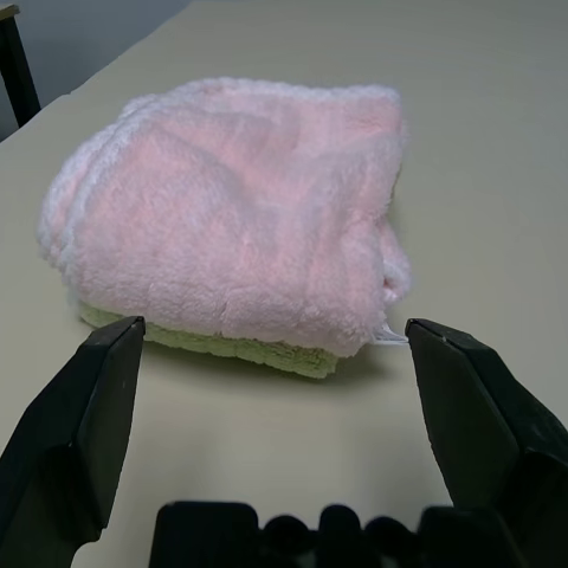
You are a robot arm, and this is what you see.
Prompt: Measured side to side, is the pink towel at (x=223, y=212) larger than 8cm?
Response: Yep

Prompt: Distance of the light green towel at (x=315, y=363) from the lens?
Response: It's 18.8cm away.

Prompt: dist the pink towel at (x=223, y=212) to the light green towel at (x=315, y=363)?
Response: Around 7.2cm, point to point.

